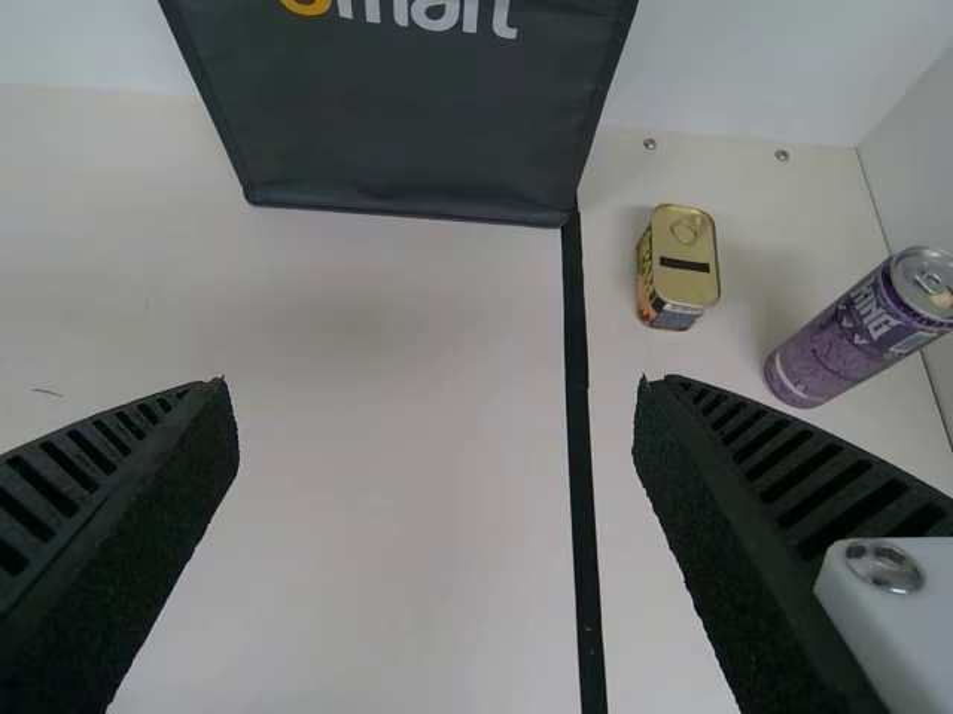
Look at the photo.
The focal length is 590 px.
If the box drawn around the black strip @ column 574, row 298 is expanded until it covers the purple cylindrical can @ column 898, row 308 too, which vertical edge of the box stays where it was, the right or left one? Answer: left
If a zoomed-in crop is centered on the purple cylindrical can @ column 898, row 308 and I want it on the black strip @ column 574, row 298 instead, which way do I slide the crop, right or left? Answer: left
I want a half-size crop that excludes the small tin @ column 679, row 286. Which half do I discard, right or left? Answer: right
